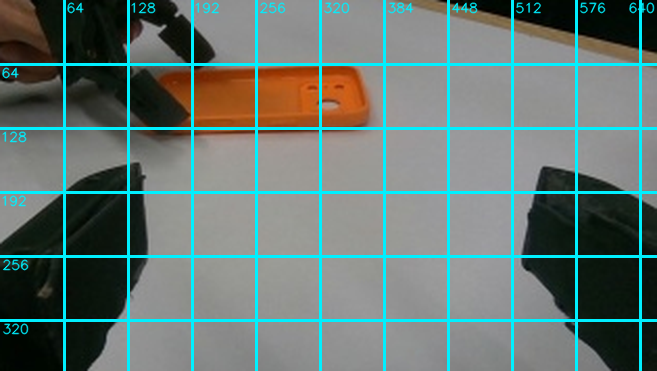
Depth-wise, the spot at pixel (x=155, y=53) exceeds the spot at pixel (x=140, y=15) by 3.6 inches.
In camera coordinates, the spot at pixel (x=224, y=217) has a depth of 9.1 inches.
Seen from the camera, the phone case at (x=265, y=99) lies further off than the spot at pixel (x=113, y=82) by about 3.4 inches.
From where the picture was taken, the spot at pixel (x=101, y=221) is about 2.8 inches away.
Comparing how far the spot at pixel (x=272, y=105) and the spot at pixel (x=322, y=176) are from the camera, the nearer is the spot at pixel (x=322, y=176).
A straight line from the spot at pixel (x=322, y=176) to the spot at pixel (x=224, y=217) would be 2.4 inches long.
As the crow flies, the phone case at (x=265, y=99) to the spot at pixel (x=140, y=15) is 4.1 inches.
